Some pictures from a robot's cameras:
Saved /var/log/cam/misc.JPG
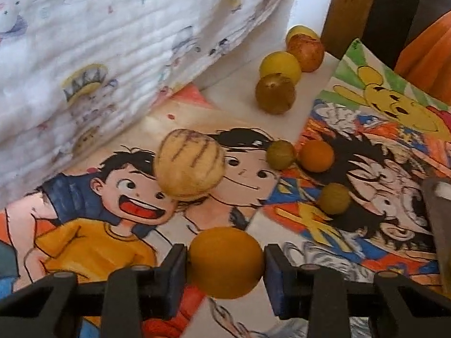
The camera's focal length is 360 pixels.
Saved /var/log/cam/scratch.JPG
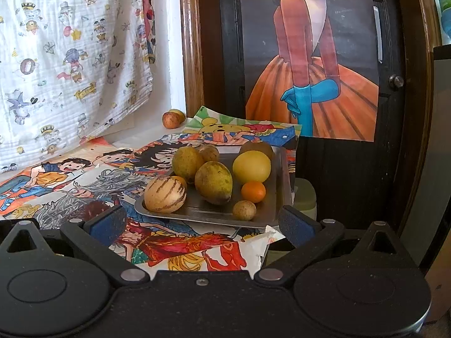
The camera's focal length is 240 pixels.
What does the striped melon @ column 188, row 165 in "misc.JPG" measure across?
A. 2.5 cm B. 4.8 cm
B
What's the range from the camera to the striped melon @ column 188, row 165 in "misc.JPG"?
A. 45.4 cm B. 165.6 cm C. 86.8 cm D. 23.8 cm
D
